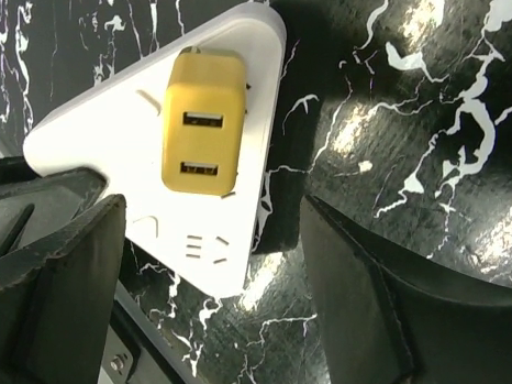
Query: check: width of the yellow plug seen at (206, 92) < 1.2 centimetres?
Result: no
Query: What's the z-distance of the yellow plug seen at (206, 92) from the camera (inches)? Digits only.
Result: 5.3
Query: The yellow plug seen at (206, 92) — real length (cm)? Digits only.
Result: 5.0
